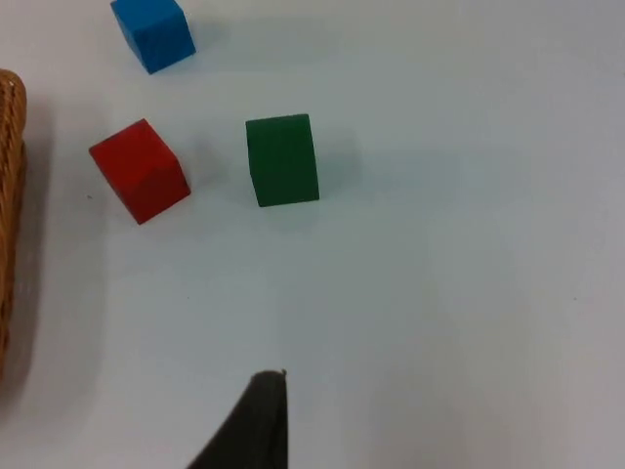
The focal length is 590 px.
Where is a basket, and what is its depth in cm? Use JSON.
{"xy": [18, 92], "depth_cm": 46.4}
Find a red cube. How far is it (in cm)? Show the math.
Position in the image: (140, 166)
Endpoints: (119, 133), (166, 208)
Span in pixels = √((166 − 119)² + (208 − 133)²) = 89 px
Actual span ≈ 6.7 cm
Distance = focal length × actual span / span in pixels = 590 × 6.7 / 89 = 44.4 cm
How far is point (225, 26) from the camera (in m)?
0.579
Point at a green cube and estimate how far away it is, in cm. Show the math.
Position in the image: (280, 149)
Endpoints: (276, 117), (287, 203)
Span in pixels = √((287 − 276)² + (203 − 117)²) = 87 px
Actual span ≈ 6.7 cm
Distance = focal length × actual span / span in pixels = 590 × 6.7 / 87 = 45.4 cm
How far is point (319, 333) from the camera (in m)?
0.423
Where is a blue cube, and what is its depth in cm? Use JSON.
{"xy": [154, 28], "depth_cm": 51.8}
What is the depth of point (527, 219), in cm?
45.8
